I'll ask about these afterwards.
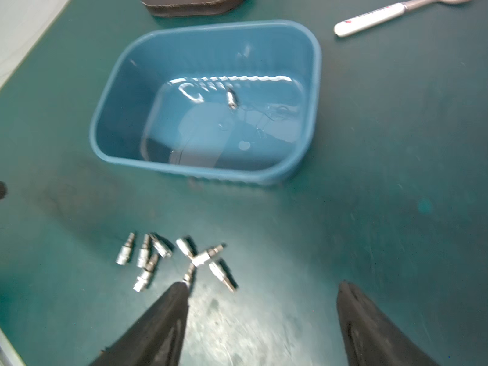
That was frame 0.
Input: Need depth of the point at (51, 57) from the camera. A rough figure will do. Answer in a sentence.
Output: The camera is separated from the point at (51, 57) by 17 inches.
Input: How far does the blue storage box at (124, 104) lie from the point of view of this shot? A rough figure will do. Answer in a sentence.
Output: In this image, the depth of the blue storage box at (124, 104) is roughly 11 inches.
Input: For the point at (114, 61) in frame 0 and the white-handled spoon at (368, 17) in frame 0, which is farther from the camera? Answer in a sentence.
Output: Comparing how far the point at (114, 61) in frame 0 and the white-handled spoon at (368, 17) in frame 0 are from the camera, the farther is the point at (114, 61) in frame 0.
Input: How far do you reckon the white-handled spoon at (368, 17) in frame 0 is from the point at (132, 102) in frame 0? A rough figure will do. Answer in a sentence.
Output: The real-world distance between the white-handled spoon at (368, 17) in frame 0 and the point at (132, 102) in frame 0 is approximately 13 inches.
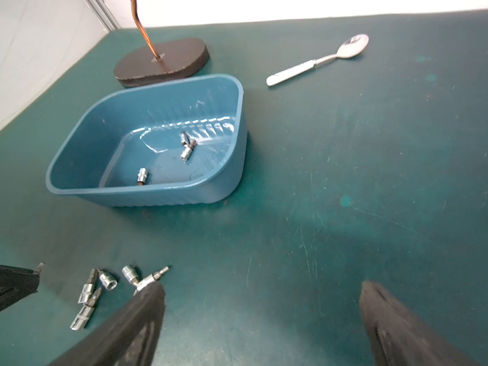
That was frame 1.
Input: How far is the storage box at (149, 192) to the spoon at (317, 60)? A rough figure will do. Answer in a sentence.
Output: The 3D distance between the storage box at (149, 192) and the spoon at (317, 60) comes to 13 inches.
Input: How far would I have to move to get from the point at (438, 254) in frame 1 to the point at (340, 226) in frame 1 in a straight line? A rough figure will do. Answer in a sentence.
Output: The distance of the point at (438, 254) in frame 1 from the point at (340, 226) in frame 1 is about 3 inches.
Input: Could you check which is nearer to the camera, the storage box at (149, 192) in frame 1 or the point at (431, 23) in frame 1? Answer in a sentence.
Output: The nearer to the camera, of the storage box at (149, 192) in frame 1 and the point at (431, 23) in frame 1, is the storage box at (149, 192) in frame 1.
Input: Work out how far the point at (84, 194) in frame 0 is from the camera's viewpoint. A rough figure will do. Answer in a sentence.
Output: Seen from the camera, the point at (84, 194) in frame 0 lies at a depth of 12 inches.
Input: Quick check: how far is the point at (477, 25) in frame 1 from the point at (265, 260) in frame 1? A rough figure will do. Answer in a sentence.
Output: The distance separating the point at (477, 25) in frame 1 and the point at (265, 260) in frame 1 is roughly 20 inches.
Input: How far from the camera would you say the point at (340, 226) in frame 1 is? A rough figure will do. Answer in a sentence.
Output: The point at (340, 226) in frame 1 has a depth from the camera of 9 inches.
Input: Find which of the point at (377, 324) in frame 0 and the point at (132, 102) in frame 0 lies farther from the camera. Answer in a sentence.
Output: As for the point at (377, 324) in frame 0 and the point at (132, 102) in frame 0, the farther away is the point at (132, 102) in frame 0.
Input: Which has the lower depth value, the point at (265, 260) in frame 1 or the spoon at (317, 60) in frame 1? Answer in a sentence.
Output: Of the point at (265, 260) in frame 1 and the spoon at (317, 60) in frame 1, the one in front from the camera's view is the point at (265, 260) in frame 1.
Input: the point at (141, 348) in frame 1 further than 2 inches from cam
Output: yes
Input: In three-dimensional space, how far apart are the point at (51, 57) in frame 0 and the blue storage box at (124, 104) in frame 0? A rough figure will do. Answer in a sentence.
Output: The straight-line distance between the point at (51, 57) in frame 0 and the blue storage box at (124, 104) in frame 0 is 13 inches.
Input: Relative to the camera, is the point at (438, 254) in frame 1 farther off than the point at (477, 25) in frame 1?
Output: no
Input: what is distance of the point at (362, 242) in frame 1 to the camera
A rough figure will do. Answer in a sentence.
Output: From where the picture was taken, the point at (362, 242) in frame 1 is about 8 inches away.
